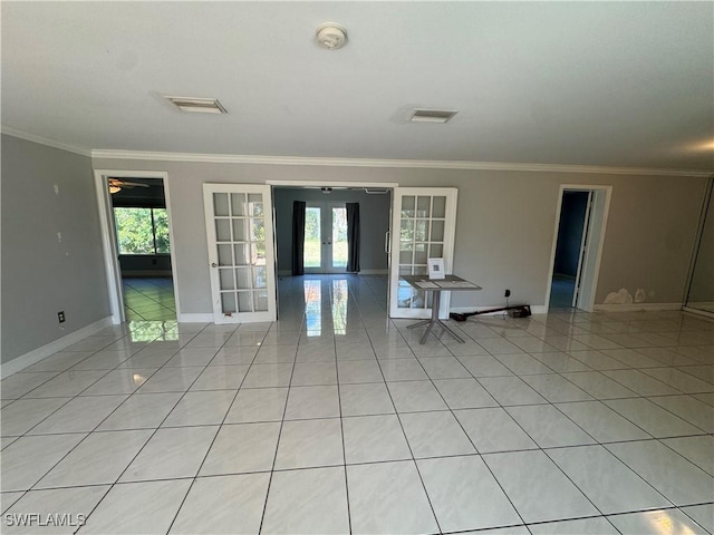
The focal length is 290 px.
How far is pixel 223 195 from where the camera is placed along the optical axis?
13.4 ft

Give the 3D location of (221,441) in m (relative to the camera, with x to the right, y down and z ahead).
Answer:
(-0.91, 1.17, 1.96)

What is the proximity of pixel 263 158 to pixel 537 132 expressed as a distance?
3243 millimetres

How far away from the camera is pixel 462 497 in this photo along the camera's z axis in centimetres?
158

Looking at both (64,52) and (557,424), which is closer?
(64,52)

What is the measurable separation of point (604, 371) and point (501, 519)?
2.30 metres

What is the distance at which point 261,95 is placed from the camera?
2084 millimetres

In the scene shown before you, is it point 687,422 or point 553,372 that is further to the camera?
point 553,372

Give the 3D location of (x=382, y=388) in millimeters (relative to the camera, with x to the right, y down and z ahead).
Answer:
(223, 1076, 2604)

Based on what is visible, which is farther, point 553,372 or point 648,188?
point 648,188

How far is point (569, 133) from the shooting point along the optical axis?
9.35ft

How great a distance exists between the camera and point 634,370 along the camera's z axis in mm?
2969

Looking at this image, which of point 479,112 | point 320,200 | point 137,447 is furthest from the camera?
point 320,200

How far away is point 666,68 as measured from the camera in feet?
5.48

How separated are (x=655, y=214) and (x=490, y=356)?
4.20 meters

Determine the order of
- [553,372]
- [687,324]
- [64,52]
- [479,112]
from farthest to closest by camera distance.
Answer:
[687,324], [553,372], [479,112], [64,52]

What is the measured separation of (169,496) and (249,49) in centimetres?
241

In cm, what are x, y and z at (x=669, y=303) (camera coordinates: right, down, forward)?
(550, 64, 515)

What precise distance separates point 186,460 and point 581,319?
17.6ft

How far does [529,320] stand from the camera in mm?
4504

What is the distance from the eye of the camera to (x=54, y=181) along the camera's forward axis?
327 centimetres

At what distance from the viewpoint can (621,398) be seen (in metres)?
2.48

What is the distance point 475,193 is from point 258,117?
326cm
